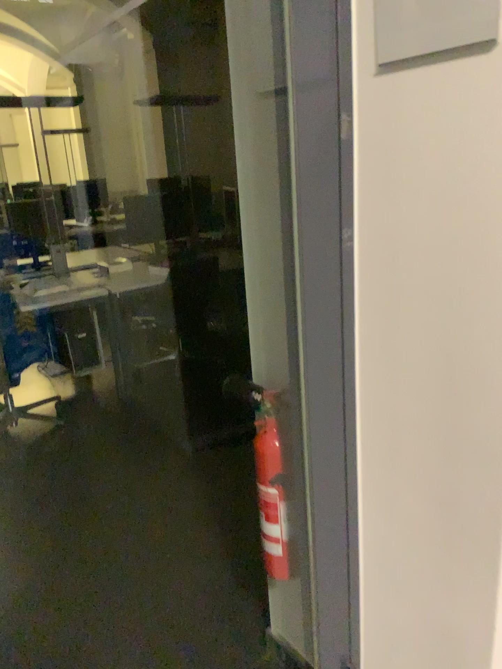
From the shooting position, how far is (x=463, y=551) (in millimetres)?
999

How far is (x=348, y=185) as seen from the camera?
1.02 meters

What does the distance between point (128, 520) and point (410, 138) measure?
2.04 meters

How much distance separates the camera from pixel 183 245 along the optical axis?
171 inches

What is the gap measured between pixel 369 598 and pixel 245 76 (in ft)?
3.84

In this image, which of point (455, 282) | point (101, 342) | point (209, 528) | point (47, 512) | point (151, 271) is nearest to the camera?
point (455, 282)

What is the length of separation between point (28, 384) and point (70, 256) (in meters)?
1.27

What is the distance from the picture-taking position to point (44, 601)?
1.98m

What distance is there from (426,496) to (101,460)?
7.27 ft

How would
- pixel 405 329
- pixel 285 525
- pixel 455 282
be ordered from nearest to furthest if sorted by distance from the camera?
pixel 455 282
pixel 405 329
pixel 285 525

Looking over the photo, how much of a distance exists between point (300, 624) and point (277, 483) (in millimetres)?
503

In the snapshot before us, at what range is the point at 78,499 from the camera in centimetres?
258

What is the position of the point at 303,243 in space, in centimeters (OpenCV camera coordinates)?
(10, -15, 99)

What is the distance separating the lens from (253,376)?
1.45 m

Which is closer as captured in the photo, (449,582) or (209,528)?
(449,582)

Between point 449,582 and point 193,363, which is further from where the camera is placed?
point 193,363

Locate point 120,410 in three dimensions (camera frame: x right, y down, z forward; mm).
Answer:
(-818, 525, 3508)

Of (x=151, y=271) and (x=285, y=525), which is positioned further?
(x=151, y=271)

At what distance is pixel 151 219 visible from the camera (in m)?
4.15

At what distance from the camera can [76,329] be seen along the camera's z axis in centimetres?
362

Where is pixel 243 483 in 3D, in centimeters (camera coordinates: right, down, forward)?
(-3, 74, 262)

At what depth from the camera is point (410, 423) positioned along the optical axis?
103 centimetres

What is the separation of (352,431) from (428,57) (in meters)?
0.68
